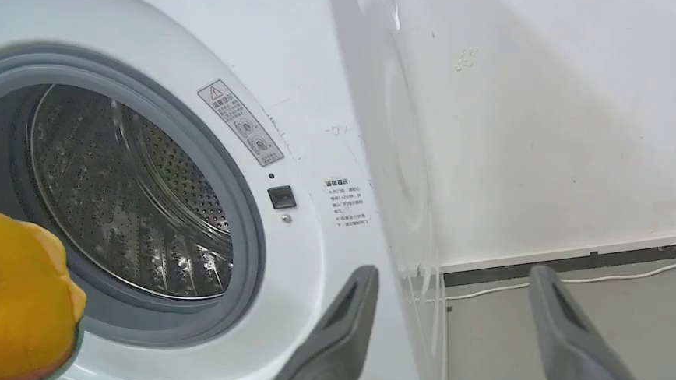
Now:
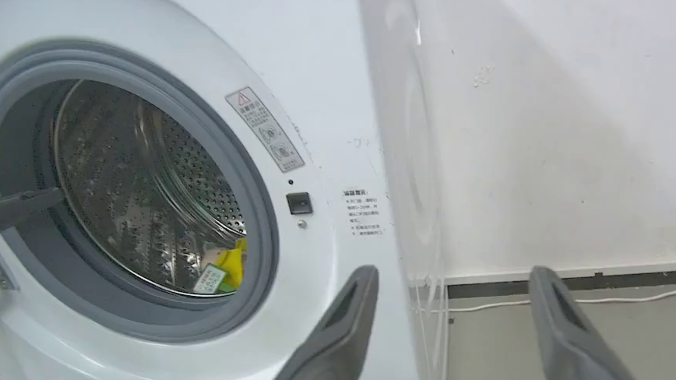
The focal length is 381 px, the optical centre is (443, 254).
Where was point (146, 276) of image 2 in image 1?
[136, 282]
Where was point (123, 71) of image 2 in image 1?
[90, 71]
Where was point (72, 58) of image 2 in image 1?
[37, 61]
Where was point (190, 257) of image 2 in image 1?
[181, 261]
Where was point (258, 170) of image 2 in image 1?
[238, 165]
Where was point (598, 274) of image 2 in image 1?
[593, 253]
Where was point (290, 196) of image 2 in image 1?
[271, 191]
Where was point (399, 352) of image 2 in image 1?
[394, 342]
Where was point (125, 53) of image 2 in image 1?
[91, 53]
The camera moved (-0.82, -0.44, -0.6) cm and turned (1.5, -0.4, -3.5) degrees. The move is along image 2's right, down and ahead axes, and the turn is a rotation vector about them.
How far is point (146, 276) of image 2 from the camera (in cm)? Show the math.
In image 1: (136, 282)
Lens distortion: small
Without the rotation = (136, 282) rotated by (-1.5, 0.4, 3.5) degrees = (138, 273)
Parallax in x = 138 - 146 = -8 px, too small to triangulate
Depth ≈ 54.5 cm
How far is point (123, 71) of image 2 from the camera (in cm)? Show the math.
In image 1: (90, 71)
Lens distortion: too large to triangulate
Depth ≈ 32.9 cm
